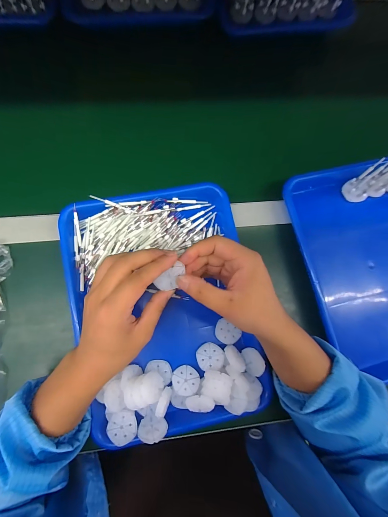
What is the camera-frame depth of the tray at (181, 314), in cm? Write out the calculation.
Opposite edges: (143, 192), (184, 432)
Real size across the line of sight: about 35.0 cm
Apparent size = sqrt((184 - 143)^2 + (432 - 192)^2) = 243 px
Focal length: about 240 px
Distance = focal length * real size / apparent size = 240 * 35.0 / 243 = 34.6 cm
